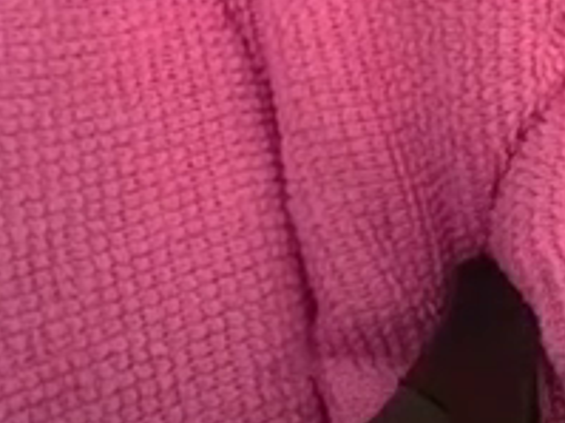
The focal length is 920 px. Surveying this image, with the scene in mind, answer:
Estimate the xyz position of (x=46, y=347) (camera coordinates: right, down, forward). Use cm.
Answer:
(-2.4, 1.4, 10.3)

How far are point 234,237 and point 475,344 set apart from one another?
4.3cm

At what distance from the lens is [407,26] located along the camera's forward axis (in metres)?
0.103

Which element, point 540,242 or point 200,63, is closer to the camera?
point 540,242

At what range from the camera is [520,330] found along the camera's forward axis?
0.083 meters

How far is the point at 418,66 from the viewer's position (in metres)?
0.103

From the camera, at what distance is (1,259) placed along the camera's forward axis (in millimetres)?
103

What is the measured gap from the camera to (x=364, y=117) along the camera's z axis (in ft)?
0.351

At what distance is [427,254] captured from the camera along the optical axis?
0.106 m

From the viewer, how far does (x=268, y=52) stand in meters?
0.117

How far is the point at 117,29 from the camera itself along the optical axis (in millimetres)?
115

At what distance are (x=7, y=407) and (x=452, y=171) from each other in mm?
52

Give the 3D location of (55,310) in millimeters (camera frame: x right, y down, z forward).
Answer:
(-23, 10, 105)

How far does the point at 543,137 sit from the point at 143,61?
5.0 cm

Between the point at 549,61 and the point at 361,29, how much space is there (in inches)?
0.89

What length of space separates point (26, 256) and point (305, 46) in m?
0.039

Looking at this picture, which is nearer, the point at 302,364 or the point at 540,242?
the point at 540,242

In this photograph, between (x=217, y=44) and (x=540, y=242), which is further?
(x=217, y=44)

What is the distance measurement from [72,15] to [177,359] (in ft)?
0.135

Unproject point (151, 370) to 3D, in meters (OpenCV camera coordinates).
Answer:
(-0.014, 0.018, 0.108)

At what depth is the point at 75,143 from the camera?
109mm
